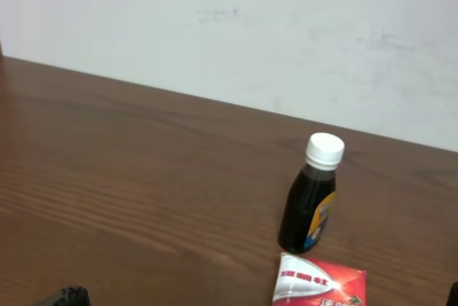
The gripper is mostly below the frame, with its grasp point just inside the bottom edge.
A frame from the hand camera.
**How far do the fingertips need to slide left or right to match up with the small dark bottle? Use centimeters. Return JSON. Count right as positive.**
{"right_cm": 4.4}

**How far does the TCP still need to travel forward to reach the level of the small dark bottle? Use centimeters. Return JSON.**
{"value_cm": 20.9}

